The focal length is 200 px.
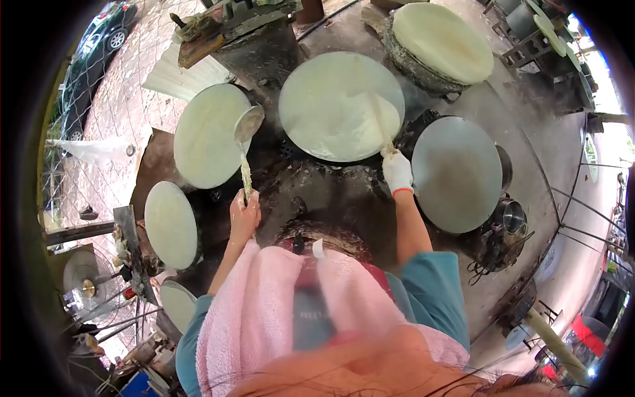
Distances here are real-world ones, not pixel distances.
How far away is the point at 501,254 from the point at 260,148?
45.50 inches

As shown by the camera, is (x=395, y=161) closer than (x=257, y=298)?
No

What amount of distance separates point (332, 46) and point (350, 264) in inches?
63.85

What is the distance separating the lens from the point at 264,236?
1.396 m

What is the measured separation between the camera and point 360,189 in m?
1.317

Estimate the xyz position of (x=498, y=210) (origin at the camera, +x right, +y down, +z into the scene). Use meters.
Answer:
(0.677, -0.005, 0.628)

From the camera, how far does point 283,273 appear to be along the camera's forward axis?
264mm

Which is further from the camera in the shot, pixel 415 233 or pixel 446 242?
pixel 446 242

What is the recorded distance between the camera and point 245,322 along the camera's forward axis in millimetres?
188

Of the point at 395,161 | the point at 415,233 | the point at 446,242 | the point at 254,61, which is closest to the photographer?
the point at 415,233

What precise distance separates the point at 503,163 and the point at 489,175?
0.542 meters

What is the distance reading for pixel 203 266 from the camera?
2.926ft

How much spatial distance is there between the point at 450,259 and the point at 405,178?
23.2cm

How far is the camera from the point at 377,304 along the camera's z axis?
19.9 centimetres

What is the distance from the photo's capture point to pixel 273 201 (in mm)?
1328

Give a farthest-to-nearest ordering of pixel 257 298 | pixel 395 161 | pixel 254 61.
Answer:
pixel 254 61 > pixel 395 161 > pixel 257 298

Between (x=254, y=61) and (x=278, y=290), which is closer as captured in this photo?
(x=278, y=290)

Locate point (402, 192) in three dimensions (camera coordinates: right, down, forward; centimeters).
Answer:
(16.8, -4.5, 47.0)

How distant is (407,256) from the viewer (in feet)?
1.402

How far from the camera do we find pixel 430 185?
58.0 cm

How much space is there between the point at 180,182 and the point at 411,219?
2.530 ft

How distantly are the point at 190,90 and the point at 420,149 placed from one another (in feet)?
4.060

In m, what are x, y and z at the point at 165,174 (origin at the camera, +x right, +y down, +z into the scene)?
(-1.413, -0.308, 1.261)
